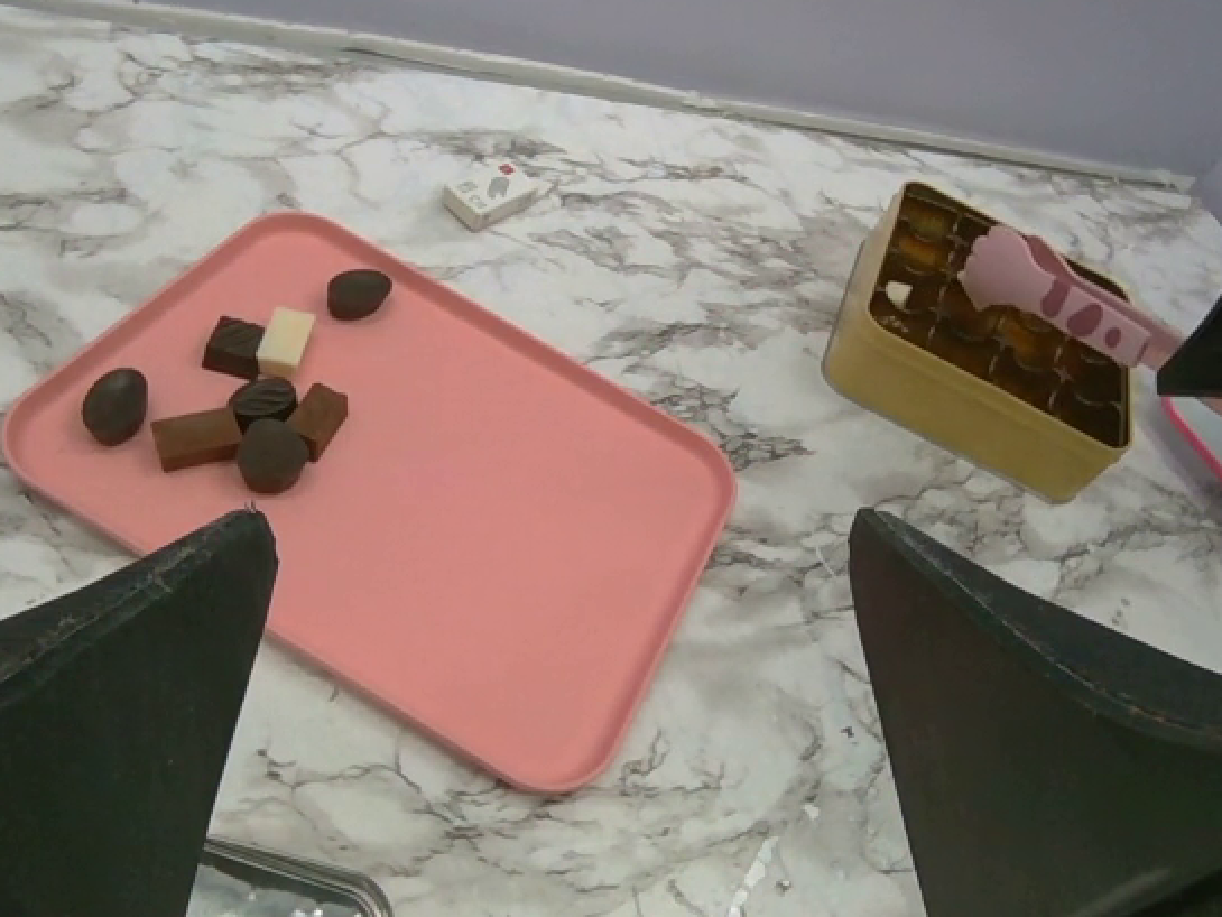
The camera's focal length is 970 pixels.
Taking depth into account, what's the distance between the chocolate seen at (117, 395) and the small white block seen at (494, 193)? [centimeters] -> approx. 26.6 centimeters
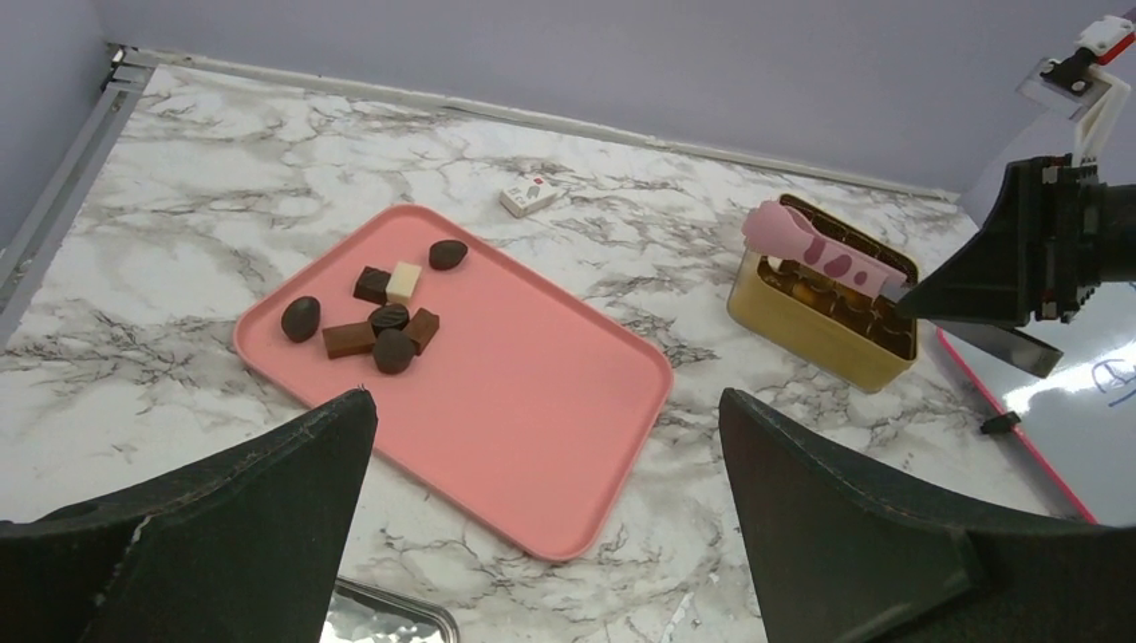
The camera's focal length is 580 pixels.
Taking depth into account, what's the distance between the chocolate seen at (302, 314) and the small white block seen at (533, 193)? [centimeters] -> approx. 27.3 centimeters
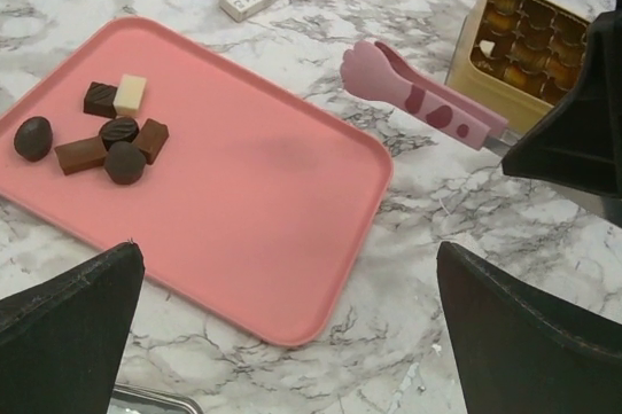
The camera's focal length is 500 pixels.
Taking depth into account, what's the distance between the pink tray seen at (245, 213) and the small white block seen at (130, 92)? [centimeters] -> approx. 14.7 centimeters
